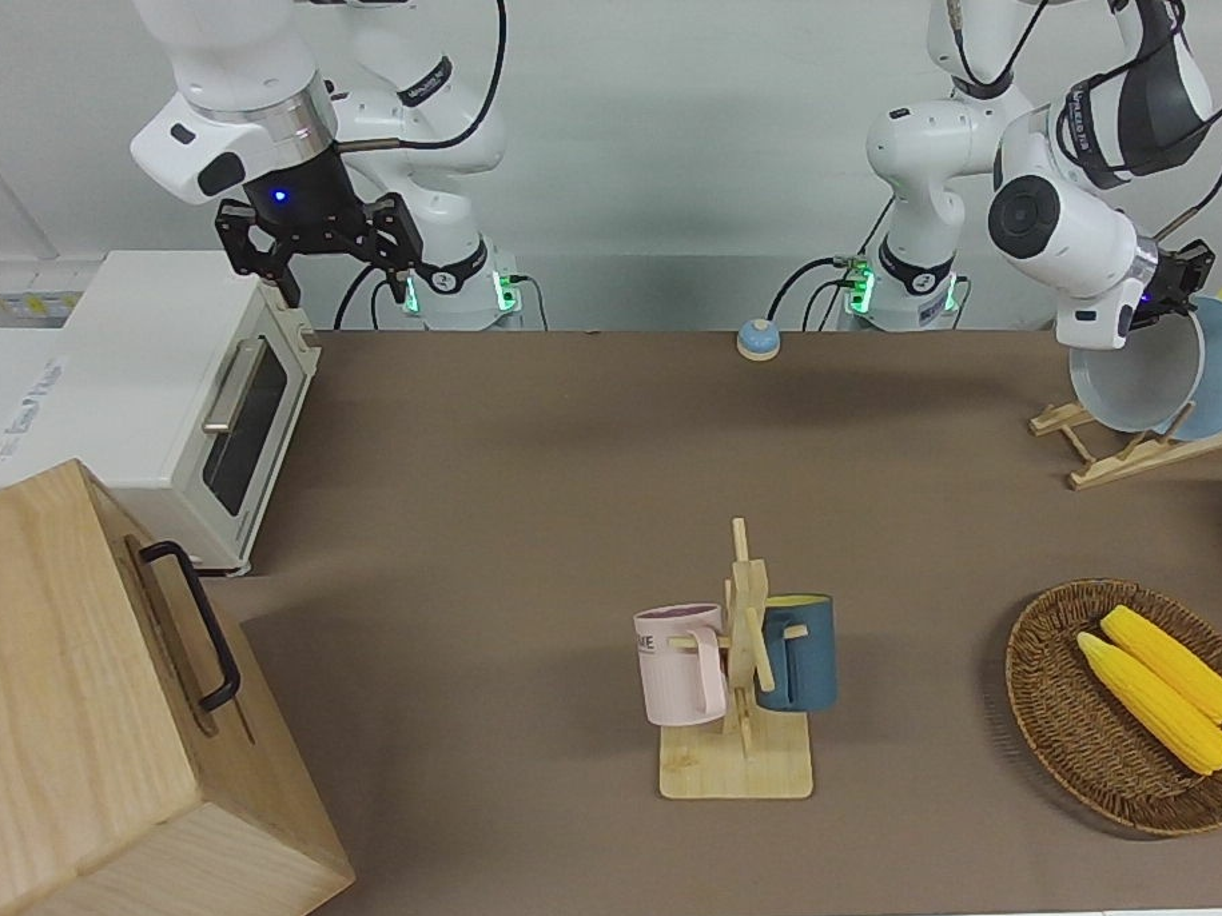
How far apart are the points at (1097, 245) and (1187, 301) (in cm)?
26.8
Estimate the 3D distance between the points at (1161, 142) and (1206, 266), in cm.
24.0
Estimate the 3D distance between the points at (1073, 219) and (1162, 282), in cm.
19.1
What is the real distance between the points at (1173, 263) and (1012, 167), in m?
0.227
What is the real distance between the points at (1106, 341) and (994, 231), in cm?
17.4
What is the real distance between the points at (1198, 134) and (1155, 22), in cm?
10.5
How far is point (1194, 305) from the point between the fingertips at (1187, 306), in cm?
1.9
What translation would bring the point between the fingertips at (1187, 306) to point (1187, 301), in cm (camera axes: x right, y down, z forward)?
-1.7, 0.0, -2.8
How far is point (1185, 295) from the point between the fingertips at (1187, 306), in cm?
5.4
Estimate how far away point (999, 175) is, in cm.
80.7
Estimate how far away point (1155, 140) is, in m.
0.699
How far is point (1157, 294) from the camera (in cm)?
85.0
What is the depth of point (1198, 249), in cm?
86.7
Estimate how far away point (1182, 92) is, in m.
0.683
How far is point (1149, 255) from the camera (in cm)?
80.0
